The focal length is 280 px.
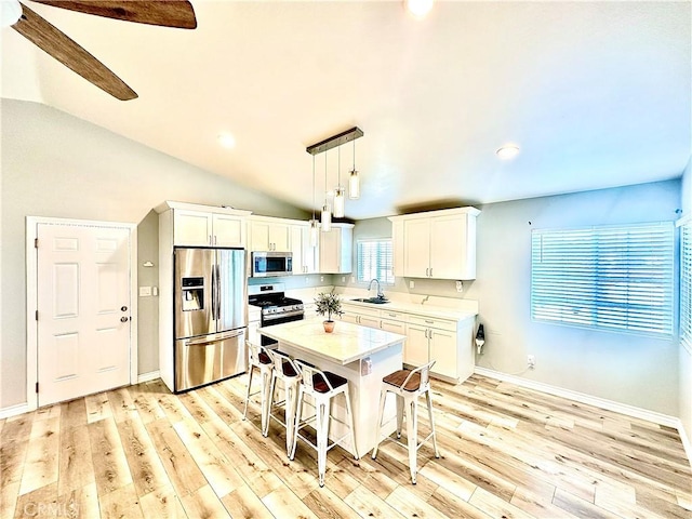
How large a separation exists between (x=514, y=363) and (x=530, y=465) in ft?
5.59

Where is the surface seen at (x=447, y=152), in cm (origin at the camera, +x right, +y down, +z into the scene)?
(101, -107, 284)

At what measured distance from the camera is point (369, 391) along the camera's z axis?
2.47m

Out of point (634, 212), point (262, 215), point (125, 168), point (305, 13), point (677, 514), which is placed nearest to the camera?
point (305, 13)

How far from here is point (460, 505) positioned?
1938 mm

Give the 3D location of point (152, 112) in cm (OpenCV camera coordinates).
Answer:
(-201, -152, 295)

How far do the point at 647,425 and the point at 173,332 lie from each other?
17.4 feet

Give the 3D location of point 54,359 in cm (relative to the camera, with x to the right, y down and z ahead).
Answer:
(-340, 117, 331)

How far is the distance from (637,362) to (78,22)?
226 inches

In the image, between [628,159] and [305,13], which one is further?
[628,159]

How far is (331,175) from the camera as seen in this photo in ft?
12.6

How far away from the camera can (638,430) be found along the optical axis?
110 inches

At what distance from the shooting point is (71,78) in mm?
2650

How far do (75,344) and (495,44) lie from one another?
504 centimetres

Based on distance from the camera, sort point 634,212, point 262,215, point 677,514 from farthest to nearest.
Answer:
point 262,215 > point 634,212 > point 677,514

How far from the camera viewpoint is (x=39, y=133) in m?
3.19

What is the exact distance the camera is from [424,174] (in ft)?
11.2

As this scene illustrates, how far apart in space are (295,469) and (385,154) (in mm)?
3021

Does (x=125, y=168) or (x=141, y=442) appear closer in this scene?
(x=141, y=442)

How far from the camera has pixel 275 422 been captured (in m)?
2.96

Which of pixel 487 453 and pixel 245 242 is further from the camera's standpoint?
pixel 245 242

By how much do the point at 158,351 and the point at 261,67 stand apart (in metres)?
3.94

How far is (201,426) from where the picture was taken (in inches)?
113
